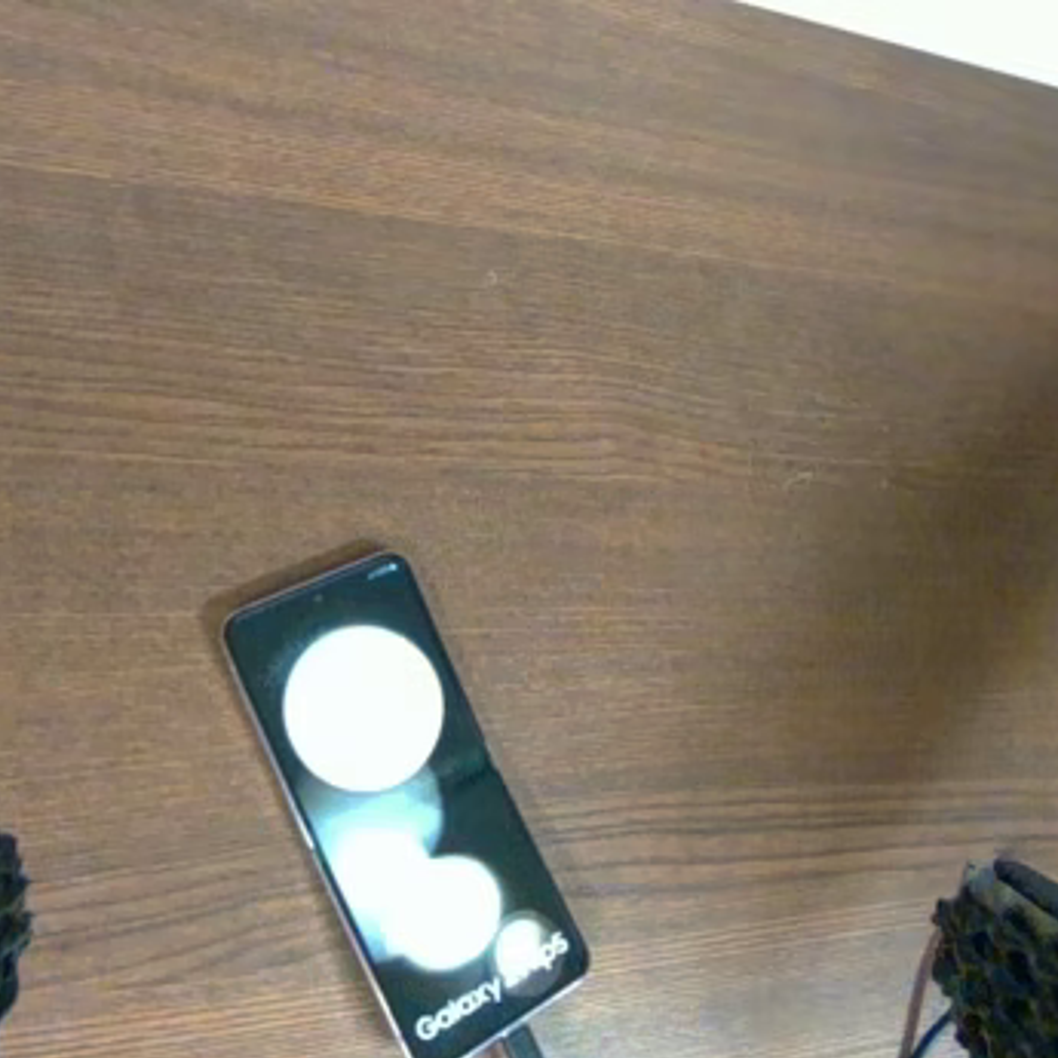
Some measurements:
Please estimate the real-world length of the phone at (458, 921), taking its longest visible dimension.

164 mm.

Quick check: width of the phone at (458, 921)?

69 mm.

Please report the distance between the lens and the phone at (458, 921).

336 mm.

